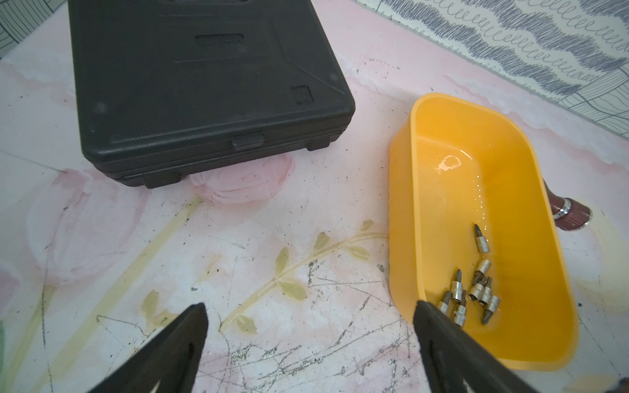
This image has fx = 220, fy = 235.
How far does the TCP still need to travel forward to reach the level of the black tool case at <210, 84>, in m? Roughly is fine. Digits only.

0.15

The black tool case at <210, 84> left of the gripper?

Yes.

